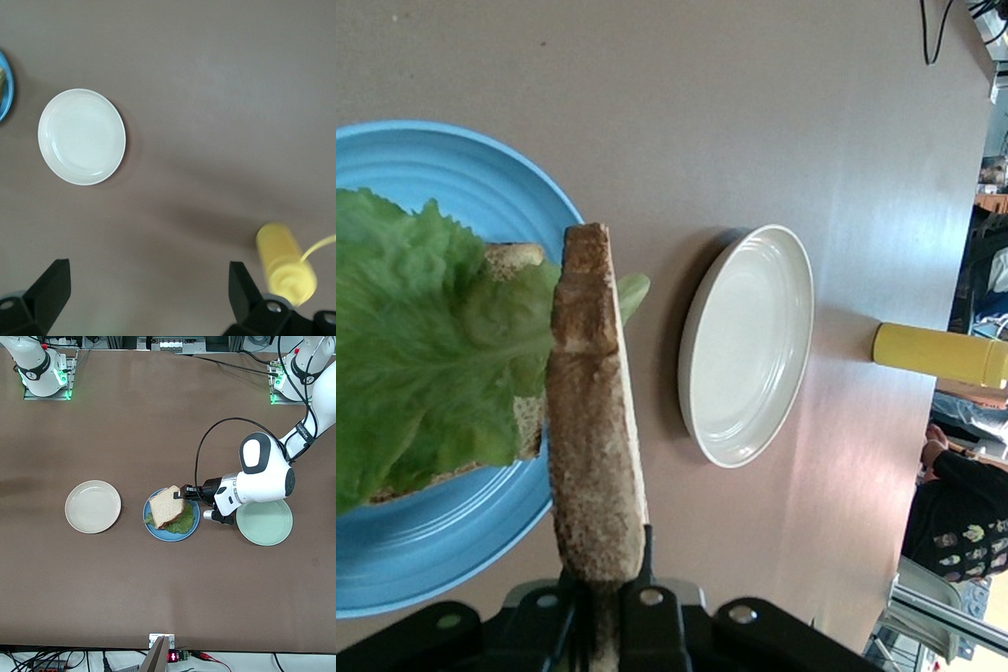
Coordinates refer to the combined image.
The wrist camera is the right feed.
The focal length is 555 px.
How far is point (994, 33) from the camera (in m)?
1.001
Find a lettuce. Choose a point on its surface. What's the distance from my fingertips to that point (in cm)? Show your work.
Where the fingertips would meet: pixel (614, 557), depth ≈ 16.4 cm
Lettuce: pixel (375, 344), depth ≈ 20.3 cm
Ahead = object depth − fingertip depth = 20.3 − 16.4 = 3.9 cm
Right of the fingertips ≈ -9.0 cm
Down from the fingertips ≈ -6.4 cm
Distance = √(ahead² + right² + down²) = √(3.9² + (-9.0)² + (-6.4)²) = 11.7 cm
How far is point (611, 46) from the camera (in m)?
0.299
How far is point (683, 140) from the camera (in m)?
0.364
